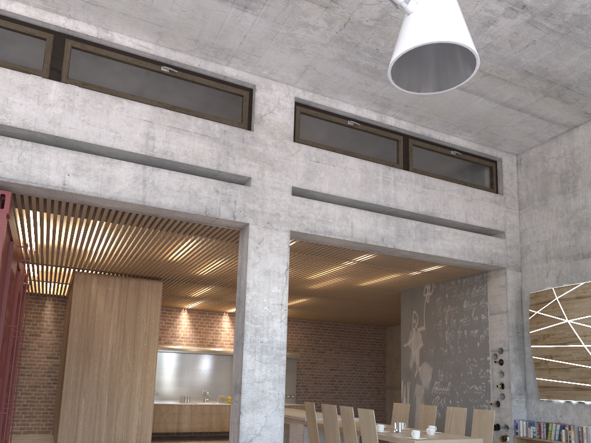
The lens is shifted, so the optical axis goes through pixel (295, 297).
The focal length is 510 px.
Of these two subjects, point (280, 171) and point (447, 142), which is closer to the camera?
point (280, 171)

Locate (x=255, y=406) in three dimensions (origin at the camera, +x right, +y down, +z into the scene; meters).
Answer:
(-0.44, 1.21, 5.58)

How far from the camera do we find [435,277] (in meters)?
8.46

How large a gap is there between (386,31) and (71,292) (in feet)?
24.1

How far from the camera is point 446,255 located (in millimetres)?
7112

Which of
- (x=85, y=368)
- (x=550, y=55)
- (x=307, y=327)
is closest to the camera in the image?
(x=550, y=55)

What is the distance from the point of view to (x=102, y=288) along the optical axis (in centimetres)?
875

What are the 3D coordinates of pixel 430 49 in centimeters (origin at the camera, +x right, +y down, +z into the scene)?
(64, -118, 239)

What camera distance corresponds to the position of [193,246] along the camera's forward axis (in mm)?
6933

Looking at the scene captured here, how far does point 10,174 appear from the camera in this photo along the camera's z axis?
4.82 m

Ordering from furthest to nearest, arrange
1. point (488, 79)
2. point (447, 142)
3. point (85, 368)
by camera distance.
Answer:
point (85, 368) > point (447, 142) > point (488, 79)

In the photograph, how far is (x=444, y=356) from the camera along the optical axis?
8.60 meters

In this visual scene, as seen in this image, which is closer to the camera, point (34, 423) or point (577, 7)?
point (577, 7)

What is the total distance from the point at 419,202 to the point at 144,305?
5.06 m

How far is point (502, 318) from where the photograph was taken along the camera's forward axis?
24.8 ft

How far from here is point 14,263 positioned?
6.18 metres

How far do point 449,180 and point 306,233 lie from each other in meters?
2.66

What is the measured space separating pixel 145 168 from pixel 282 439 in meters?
3.32

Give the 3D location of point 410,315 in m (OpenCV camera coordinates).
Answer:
(2.16, 0.34, 9.53)

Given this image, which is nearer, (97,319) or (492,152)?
(492,152)

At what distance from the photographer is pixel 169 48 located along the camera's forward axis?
569cm

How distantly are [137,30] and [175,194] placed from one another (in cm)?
179

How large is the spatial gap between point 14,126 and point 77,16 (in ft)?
4.54
